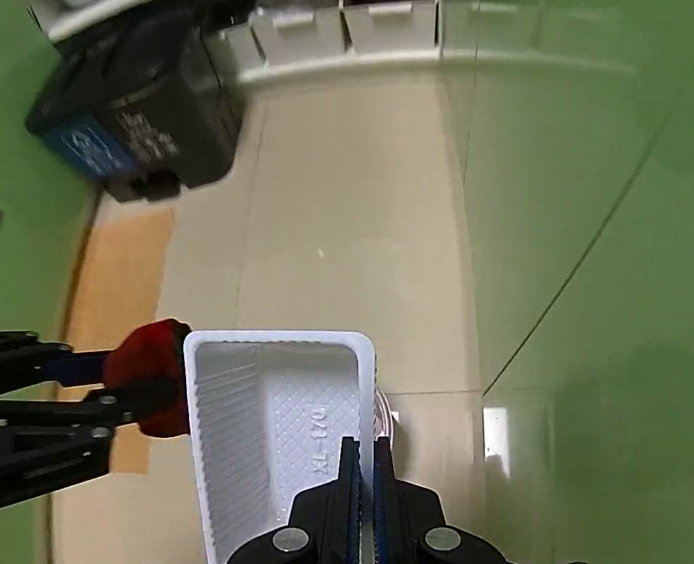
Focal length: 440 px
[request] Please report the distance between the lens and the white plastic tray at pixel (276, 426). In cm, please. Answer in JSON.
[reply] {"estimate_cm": 14.7}
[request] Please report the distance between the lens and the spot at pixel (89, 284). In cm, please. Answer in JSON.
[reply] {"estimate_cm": 96.6}
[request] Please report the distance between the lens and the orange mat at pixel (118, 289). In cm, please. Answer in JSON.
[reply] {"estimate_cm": 94.0}
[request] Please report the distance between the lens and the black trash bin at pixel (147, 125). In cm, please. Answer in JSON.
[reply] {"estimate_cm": 80.5}
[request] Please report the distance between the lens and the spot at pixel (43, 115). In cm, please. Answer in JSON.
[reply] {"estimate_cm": 73.4}
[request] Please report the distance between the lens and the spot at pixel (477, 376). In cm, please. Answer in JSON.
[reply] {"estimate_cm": 72.2}
